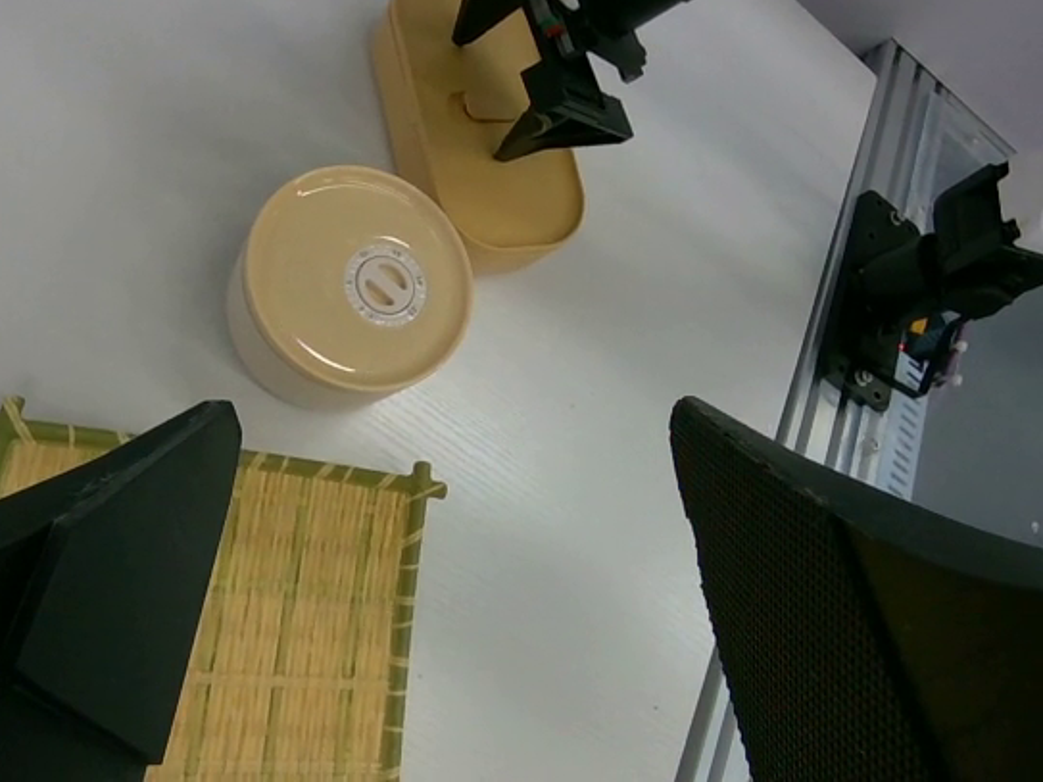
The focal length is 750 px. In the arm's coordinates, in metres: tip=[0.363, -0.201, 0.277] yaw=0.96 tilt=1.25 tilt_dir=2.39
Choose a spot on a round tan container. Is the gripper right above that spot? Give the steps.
Round tan container: pixel (352, 279)
Where the gripper would land: (252, 526)
Gap right in the image ≈ 0.028 m
Gap up in the image ≈ 0.111 m
Image right, in the arm's axes = (cos(yaw), sin(yaw)) = (cos(0.96), sin(0.96)) = (0.574, 0.819)
Image up, in the arm's axes = (-sin(yaw), cos(yaw)) = (-0.819, 0.574)
Move = gap right * image right + gap up * image up = 0.028 * (0.574, 0.819) + 0.111 * (-0.819, 0.574) = (-0.075, 0.087) m
New position = tip + move = (0.363, -0.201) + (-0.075, 0.087) = (0.288, -0.114) m
Length of the move = sqrt((-0.075)^2 + 0.087^2) = 0.115 m
Lined up (within 0.02 m)? 0.115 >= 0.02, so no
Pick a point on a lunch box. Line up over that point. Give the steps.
Lunch box: pixel (471, 168)
Where the gripper would land: (252, 526)
Gap right in the image ≈ 0.102 m
Gap up in the image ≈ 0.202 m
Image right, in the arm's axes = (cos(yaw), sin(yaw)) = (cos(0.96), sin(0.96)) = (0.574, 0.819)
Image up, in the arm's axes = (-sin(yaw), cos(yaw)) = (-0.819, 0.574)
Move = gap right * image right + gap up * image up = 0.102 * (0.574, 0.819) + 0.202 * (-0.819, 0.574) = (-0.107, 0.199) m
New position = tip + move = (0.363, -0.201) + (-0.107, 0.199) = (0.256, -0.002) m
Length of the move = sqrt((-0.107)^2 + 0.199^2) = 0.226 m
Lined up already (within 0.02 m)? 0.226 >= 0.02, so no
